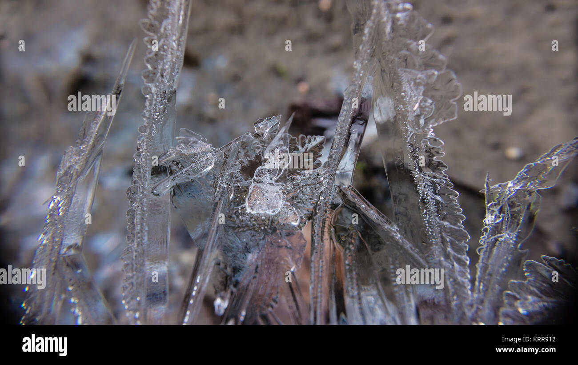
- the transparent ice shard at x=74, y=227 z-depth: 4.9 centimeters
